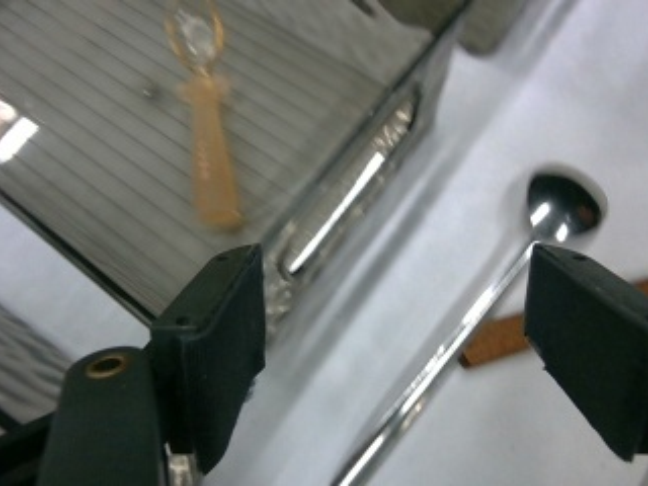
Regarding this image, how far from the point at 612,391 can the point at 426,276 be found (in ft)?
0.400

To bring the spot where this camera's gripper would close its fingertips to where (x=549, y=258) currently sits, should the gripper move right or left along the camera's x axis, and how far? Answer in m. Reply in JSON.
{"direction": "right", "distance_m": 0.028}

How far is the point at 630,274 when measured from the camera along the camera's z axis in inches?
7.28

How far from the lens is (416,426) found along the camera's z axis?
0.172m

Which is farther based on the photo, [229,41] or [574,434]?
[229,41]

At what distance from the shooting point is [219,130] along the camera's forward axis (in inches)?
8.31

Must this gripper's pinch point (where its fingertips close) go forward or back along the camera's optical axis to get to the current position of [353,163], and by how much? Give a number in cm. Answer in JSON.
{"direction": "forward", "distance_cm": 2.8}

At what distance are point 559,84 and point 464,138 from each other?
0.208 ft

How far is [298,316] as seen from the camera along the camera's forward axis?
19.1 centimetres

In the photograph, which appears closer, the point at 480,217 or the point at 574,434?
the point at 574,434

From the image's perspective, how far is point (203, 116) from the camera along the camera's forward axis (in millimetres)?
213

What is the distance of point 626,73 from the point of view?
8.71 inches

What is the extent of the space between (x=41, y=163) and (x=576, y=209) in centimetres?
25.6

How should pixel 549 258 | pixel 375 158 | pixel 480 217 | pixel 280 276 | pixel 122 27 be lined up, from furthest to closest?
pixel 122 27 → pixel 480 217 → pixel 375 158 → pixel 280 276 → pixel 549 258

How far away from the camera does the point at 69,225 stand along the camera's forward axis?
213 millimetres

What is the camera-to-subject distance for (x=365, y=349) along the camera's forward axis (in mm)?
184

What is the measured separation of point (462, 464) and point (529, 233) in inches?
4.08

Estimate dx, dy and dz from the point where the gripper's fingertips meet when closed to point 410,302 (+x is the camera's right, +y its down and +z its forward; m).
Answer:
(0.019, 0.018, 0.077)

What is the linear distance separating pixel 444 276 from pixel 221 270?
0.420 ft

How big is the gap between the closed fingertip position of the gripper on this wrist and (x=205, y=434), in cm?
6.0

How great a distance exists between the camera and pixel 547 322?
0.294ft

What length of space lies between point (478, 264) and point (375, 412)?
78mm

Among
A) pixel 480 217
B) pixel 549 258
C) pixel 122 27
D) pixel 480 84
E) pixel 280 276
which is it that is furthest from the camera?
pixel 122 27

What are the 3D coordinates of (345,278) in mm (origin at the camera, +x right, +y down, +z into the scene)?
(10, 16, 195)

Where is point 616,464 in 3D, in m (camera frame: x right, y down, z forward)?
(0.114, 0.086, 0.160)

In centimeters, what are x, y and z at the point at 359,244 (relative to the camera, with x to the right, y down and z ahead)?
(1.7, 0.0, 20.0)

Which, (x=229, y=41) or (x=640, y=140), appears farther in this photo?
(x=229, y=41)
